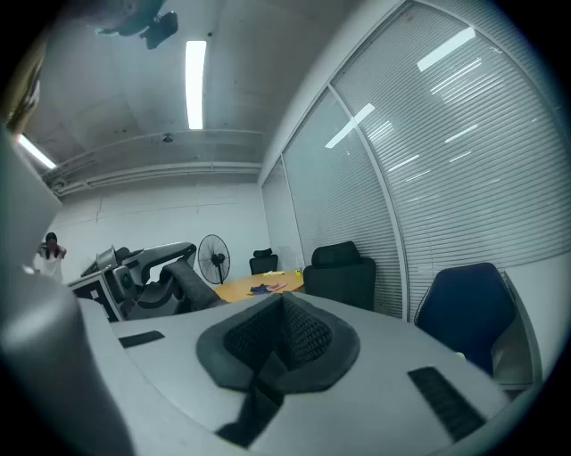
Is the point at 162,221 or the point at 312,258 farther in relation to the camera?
the point at 162,221

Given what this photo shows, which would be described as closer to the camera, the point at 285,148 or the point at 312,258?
the point at 312,258

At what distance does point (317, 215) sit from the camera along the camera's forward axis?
1.316 meters

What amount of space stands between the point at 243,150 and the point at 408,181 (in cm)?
287.2

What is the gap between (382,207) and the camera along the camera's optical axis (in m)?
0.747

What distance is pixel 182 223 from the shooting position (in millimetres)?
2175

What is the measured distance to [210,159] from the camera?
7.564ft

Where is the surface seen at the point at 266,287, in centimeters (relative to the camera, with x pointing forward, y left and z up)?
(102.7, 15.8, -50.3)

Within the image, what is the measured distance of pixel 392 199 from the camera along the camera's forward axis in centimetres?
67.3

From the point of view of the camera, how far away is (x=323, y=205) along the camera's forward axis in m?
1.222

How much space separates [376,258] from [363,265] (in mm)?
106

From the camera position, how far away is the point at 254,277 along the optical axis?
1.586 metres

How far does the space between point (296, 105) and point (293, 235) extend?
1629mm

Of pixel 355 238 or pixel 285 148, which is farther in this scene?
pixel 285 148

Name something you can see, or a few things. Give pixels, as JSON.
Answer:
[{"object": "blue chair", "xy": [463, 303]}]

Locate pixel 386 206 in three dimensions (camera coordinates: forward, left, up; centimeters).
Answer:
(72.0, -62.6, 11.8)

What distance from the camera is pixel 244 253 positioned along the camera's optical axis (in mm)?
2444

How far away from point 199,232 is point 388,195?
9.000 ft
